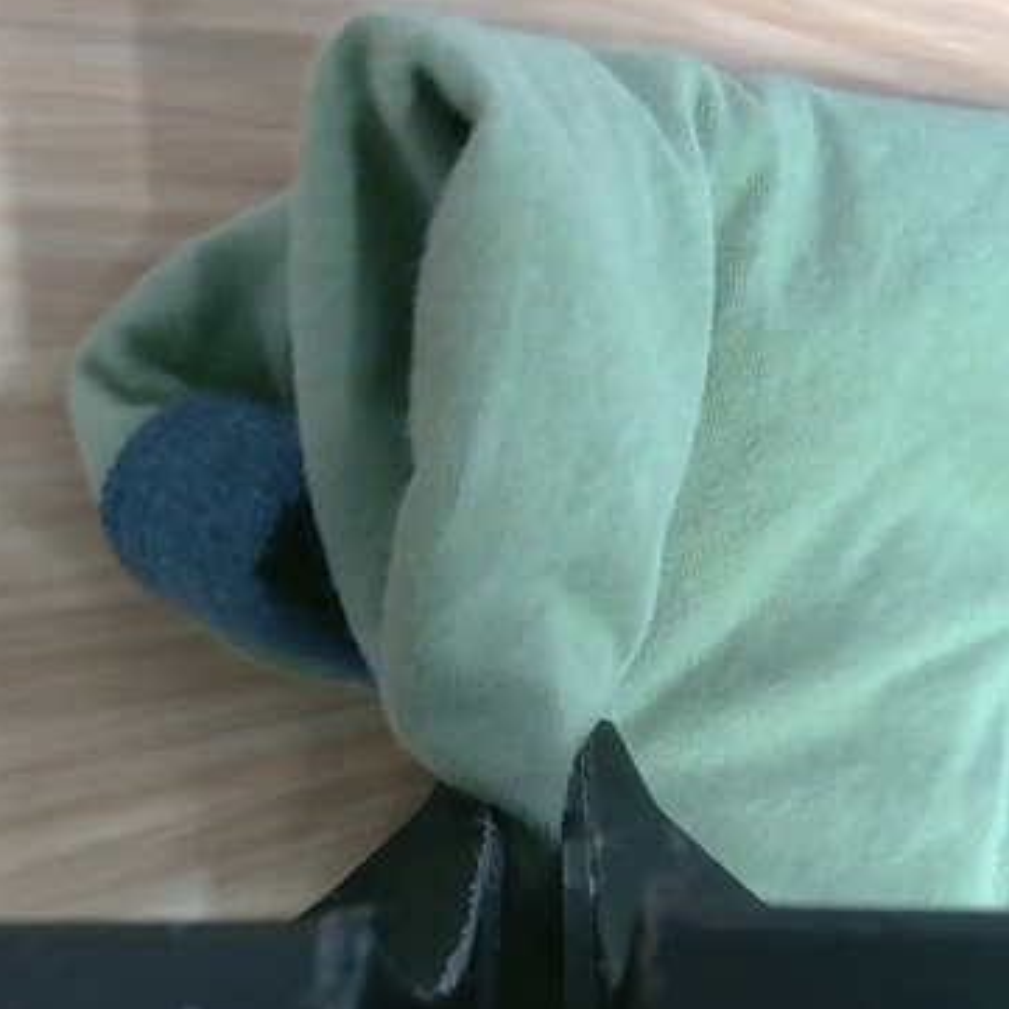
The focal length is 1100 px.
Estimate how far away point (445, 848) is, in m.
0.10
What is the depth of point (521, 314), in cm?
10.6
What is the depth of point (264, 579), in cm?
10.8
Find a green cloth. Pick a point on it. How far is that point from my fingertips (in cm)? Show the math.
Where the fingertips would meet: pixel (545, 739), depth ≈ 14.9 cm
Green cloth: pixel (730, 403), depth ≈ 14.8 cm
Ahead = object depth − fingertip depth = 14.8 − 14.9 = -0.1 cm
Right of the fingertips ≈ 2.5 cm
Down from the fingertips ≈ -4.5 cm
Distance = √(ahead² + right² + down²) = √((-0.1)² + 2.5² + (-4.5)²) = 5.1 cm
